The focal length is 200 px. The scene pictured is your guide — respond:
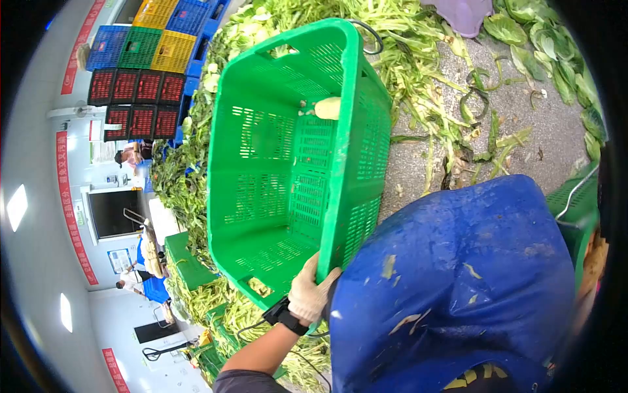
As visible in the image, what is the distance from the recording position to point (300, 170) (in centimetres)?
81.8

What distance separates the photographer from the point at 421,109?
0.50 m

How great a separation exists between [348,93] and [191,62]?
197.8 centimetres

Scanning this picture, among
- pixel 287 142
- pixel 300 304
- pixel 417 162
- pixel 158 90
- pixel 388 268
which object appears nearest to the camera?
pixel 388 268

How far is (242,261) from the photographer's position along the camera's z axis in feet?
2.19

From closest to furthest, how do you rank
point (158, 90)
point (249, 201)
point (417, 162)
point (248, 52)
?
point (248, 52) < point (417, 162) < point (249, 201) < point (158, 90)

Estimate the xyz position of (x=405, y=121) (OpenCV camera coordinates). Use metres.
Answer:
(0.307, -0.221, 0.549)

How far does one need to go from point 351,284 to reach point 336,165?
17.4 centimetres

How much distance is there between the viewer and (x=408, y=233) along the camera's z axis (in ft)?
0.97

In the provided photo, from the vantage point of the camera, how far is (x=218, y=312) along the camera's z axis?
0.87 metres

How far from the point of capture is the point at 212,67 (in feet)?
3.42

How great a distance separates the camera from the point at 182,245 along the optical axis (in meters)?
1.41

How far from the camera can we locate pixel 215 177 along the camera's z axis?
60.0 centimetres

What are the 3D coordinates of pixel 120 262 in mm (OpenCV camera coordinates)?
(-6317, 2349, 4231)

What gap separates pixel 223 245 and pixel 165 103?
164.2cm

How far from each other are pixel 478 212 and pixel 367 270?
0.839ft

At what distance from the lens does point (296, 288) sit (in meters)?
0.34

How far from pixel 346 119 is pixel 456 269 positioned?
0.31 m

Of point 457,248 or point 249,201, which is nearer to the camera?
point 457,248

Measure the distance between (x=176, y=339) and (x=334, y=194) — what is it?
23.996 feet

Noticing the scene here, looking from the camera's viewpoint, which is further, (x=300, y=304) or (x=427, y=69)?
(x=427, y=69)

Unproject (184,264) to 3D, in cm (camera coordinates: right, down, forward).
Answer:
(-96.3, 56.6, 128.5)

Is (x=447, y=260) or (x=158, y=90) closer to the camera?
(x=447, y=260)
